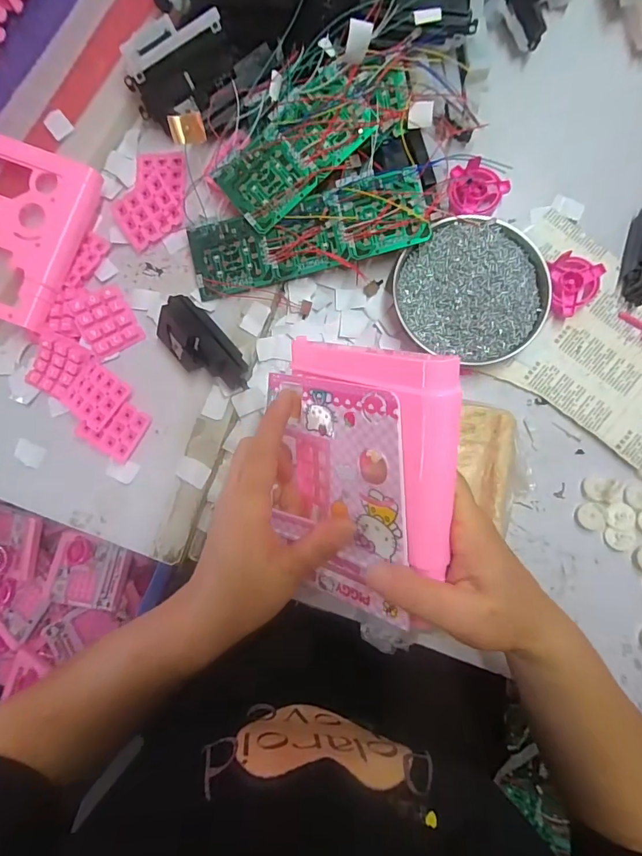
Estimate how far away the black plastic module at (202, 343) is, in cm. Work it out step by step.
Opposite edges: (167, 299), (245, 388)
Physical span ≈ 10.7 cm
Span in pixels = sqrt((245 - 167)^2 + (388 - 299)^2) = 118 px
Focal length ≈ 420 px
Depth = focal length * physical span / span in pixels = 420 * 10.7 / 118 = 38.1 cm
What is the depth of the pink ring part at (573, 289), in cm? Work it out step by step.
Opposite edges: (569, 251), (569, 318)
Physical span ≈ 6.1 cm
Span in pixels = 318 - 251 = 67 px
Depth = focal length * physical span / span in pixels = 420 * 6.1 / 67 = 38.2 cm
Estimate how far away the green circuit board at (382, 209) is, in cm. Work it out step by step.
Opposite edges: (335, 230), (427, 207)
Physical span ≈ 8.4 cm
Span in pixels = sqrt((427 - 335)^2 + (230 - 207)^2) = 95 px
Depth = focal length * physical span / span in pixels = 420 * 8.4 / 95 = 37.1 cm
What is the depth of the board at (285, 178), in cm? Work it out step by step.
Opposite edges: (245, 220), (369, 109)
Physical span ≈ 15.1 cm
Span in pixels = sqrt((369 - 245)^2 + (220 - 109)^2) = 166 px
Depth = focal length * physical span / span in pixels = 420 * 15.1 / 166 = 38.2 cm
